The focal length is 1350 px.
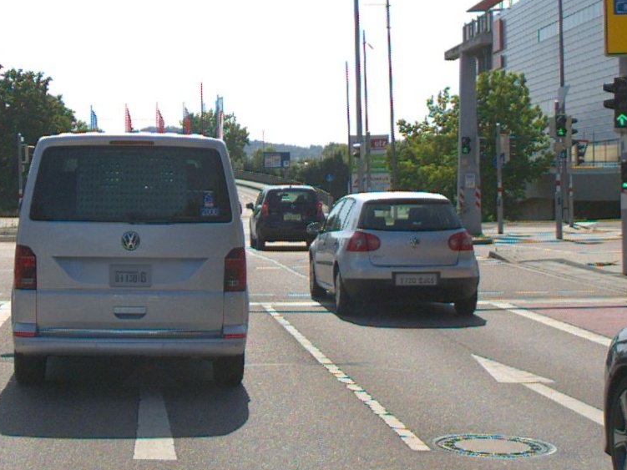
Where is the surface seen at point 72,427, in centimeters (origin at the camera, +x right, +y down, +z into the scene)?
(-158, 121, 878)

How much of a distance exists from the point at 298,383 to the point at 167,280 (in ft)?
5.62

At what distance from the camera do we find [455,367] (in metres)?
12.1

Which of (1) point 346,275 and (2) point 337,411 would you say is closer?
(2) point 337,411

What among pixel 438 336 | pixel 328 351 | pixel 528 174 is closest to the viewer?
pixel 328 351

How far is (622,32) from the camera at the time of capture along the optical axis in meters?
23.1

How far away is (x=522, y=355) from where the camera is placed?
13031 millimetres

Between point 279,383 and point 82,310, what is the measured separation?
6.43 ft

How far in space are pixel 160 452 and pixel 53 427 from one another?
124 cm

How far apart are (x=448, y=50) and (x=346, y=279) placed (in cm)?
3150

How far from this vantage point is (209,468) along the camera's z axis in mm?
7596

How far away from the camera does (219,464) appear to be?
7.69 meters

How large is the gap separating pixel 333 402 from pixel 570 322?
6.51 metres

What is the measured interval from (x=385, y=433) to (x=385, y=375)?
9.41 ft

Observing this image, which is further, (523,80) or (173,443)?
(523,80)

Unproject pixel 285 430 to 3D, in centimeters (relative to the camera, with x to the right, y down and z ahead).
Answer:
(-19, 124, 908)

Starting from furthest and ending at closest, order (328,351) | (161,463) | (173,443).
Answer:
(328,351), (173,443), (161,463)

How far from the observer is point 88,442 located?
8.19 metres

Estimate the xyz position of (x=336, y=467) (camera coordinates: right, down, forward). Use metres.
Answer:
(0.12, 1.24, 7.67)

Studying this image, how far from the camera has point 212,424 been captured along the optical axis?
29.4 feet

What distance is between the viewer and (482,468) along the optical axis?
777cm

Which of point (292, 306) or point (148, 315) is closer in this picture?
point (148, 315)

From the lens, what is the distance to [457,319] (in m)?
16.2
